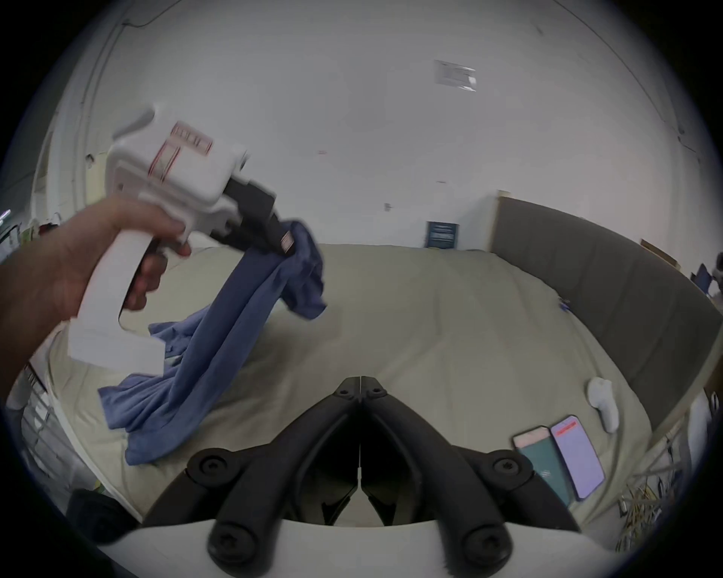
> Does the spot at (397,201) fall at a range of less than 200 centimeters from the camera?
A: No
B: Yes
B
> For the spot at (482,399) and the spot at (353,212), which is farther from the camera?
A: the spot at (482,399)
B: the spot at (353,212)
B
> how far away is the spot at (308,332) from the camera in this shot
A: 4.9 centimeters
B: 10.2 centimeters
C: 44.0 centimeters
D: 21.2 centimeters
C
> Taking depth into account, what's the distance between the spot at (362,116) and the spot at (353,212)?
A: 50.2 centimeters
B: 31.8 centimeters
A
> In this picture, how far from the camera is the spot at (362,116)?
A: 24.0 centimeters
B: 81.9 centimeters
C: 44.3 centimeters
B
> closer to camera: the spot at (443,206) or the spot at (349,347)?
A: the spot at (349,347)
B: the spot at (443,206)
A
